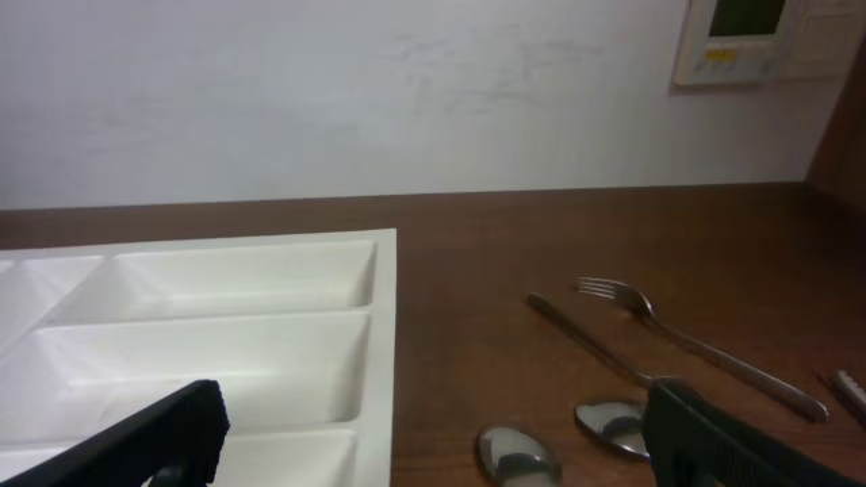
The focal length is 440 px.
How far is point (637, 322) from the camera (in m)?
0.372
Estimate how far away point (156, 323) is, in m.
0.313
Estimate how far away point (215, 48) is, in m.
0.532
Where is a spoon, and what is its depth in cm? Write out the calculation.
Position in the image: (518, 461)
Edge pixels: (479, 456), (554, 456)
Size in pixels = 554 - 479 = 75 px
True size: about 4.6 cm
Depth = focal length * true size / size in pixels = 440 * 4.6 / 75 = 27.0 cm
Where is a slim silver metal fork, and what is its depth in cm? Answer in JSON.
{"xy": [612, 290], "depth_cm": 41.0}
